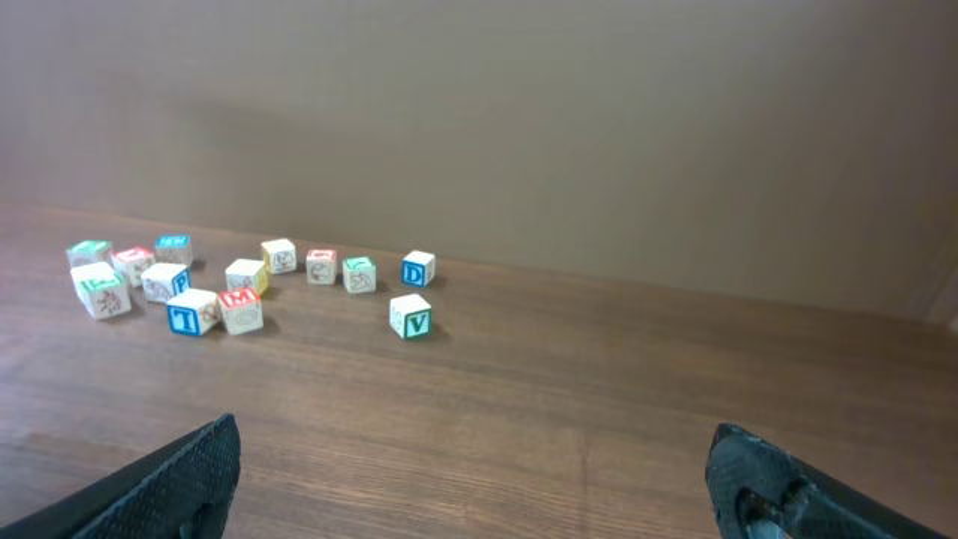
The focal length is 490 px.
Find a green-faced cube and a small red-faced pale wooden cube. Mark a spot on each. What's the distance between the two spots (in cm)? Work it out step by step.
Green-faced cube: pixel (92, 252), depth: about 50.0 cm
Small red-faced pale wooden cube: pixel (241, 307), depth: about 42.8 cm
Difference across the image: about 19.9 cm
Depth difference = 50.0 - 42.8 = 7.2 cm
Total distance = sqrt(difference across the image^2 + depth difference^2) = sqrt(19.9^2 + 7.2^2) = 21.2 cm
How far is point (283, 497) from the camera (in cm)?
28.3
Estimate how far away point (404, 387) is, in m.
0.379
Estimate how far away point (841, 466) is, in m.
0.344
